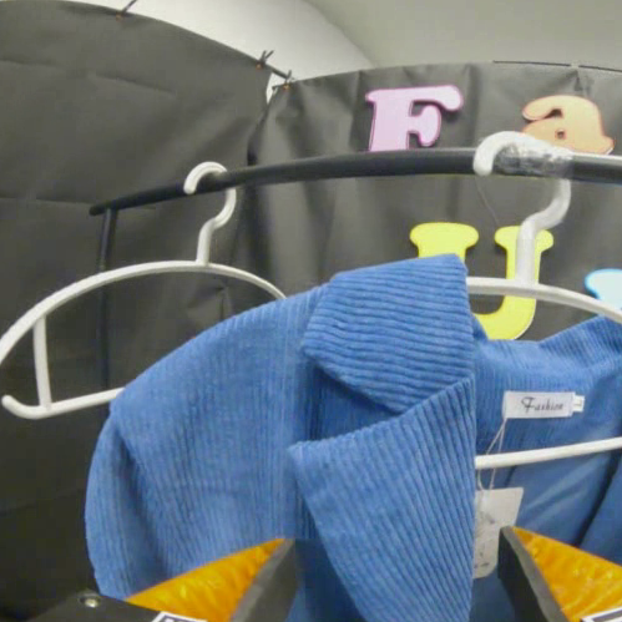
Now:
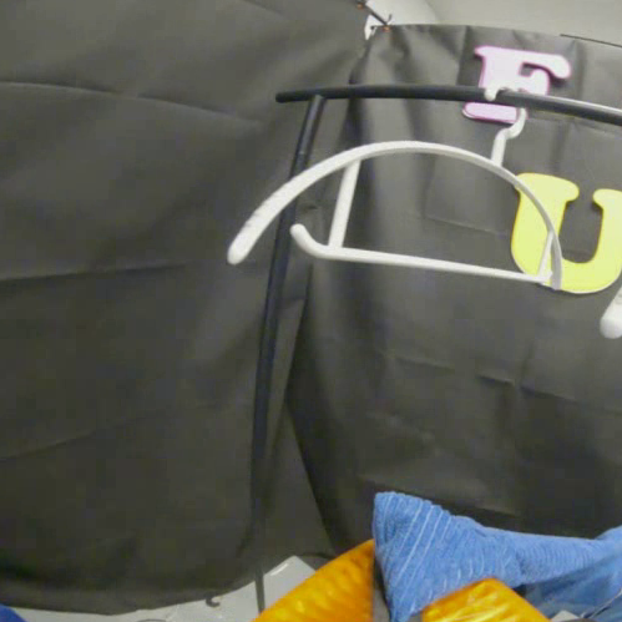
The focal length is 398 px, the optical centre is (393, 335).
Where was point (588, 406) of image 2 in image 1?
hidden
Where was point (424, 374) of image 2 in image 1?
hidden
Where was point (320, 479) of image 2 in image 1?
hidden
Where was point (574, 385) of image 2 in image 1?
hidden
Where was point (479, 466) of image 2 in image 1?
hidden
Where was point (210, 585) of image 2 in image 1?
hidden
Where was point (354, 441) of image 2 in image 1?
hidden
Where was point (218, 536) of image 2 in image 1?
hidden
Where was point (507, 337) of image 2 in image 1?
hidden
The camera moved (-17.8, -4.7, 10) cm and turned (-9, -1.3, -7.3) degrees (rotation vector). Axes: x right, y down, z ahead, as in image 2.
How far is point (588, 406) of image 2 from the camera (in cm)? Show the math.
Match in image 1: hidden, so can't triangulate
Depth by eye ≈ 41.9 cm
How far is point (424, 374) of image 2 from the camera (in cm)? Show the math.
Match in image 1: hidden, so can't triangulate
Depth by eye ≈ 49.5 cm
